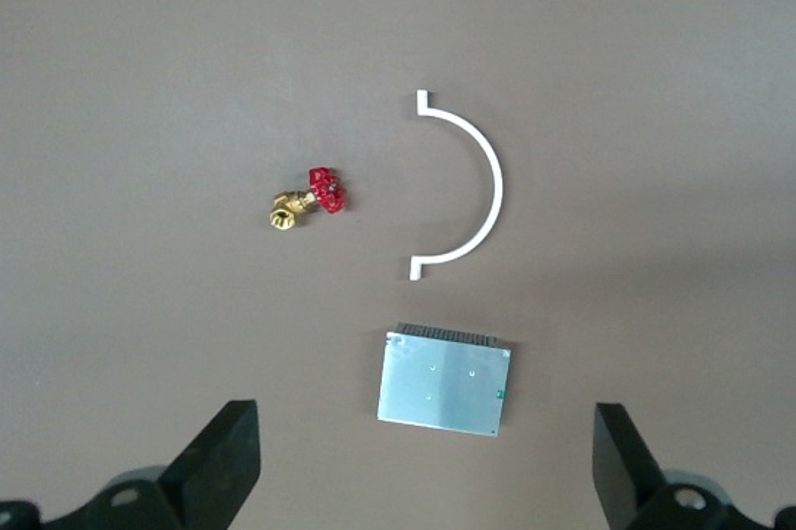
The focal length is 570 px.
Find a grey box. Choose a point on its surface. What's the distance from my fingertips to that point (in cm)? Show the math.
Where the fingertips would meet: at (425, 434), depth ≈ 16.4 cm
Grey box: at (445, 378), depth ≈ 59.9 cm
Forward = object depth − fingertip depth = 59.9 − 16.4 = 43.5 cm
Right of the fingertips ≈ -0.6 cm
Down from the fingertips ≈ 10.5 cm
Distance = √(forward² + right² + down²) = √(43.5² + (-0.6)² + 10.5²) = 44.8 cm
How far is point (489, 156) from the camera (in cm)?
58.7
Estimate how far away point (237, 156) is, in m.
0.615
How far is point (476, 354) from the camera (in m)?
0.595
